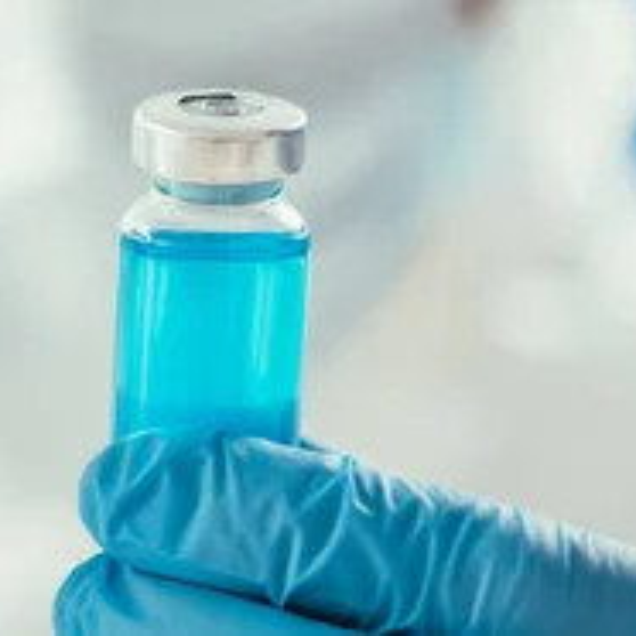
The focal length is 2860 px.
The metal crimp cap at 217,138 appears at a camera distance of 33 cm.
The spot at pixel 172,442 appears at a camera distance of 36 cm.
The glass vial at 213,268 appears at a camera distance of 34 cm.
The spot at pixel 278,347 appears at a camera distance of 35 cm.
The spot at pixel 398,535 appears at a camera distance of 36 cm.
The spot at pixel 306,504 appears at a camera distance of 36 cm.
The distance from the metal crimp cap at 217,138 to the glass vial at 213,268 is 2 cm.
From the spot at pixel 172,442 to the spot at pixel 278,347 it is 2 cm.
